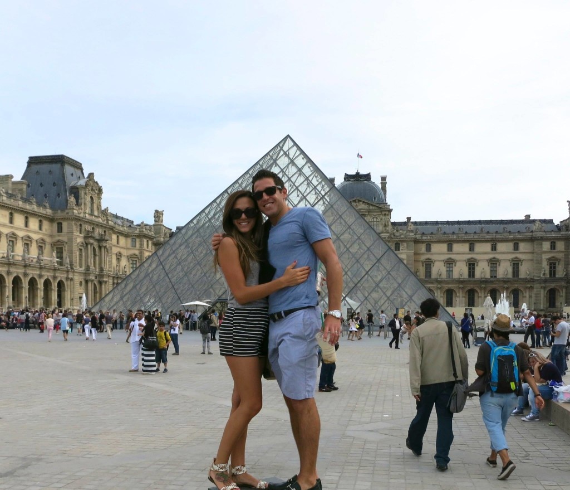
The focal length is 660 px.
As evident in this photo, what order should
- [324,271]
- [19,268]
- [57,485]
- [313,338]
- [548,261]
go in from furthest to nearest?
[548,261] → [19,268] → [324,271] → [57,485] → [313,338]

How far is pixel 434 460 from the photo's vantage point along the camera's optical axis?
495 cm

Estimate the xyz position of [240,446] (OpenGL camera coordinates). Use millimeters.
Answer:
(-258, -1162, -3785)

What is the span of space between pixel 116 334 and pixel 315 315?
2593cm

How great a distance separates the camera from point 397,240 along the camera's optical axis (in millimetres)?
75688

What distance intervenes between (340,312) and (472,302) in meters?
76.4

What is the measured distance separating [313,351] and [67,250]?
63452 millimetres

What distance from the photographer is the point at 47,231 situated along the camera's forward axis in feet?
208

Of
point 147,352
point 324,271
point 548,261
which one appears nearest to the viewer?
point 147,352

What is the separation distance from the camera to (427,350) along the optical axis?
196 inches

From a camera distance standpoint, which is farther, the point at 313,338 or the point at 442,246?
the point at 442,246

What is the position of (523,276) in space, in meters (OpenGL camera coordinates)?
(27.42, -3.58, -75.44)

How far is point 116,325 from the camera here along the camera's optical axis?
3300 centimetres

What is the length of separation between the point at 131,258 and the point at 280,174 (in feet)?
159

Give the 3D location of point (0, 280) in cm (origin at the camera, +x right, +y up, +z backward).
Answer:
(-2304, -284, -5309)

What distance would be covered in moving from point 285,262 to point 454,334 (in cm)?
202

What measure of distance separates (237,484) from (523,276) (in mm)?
76813

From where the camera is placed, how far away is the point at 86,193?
2608 inches

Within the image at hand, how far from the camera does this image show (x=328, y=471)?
4500 millimetres

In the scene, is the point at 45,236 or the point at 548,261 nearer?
the point at 45,236

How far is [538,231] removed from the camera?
75000 mm

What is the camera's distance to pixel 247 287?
349 centimetres

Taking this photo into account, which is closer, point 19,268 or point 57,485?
point 57,485
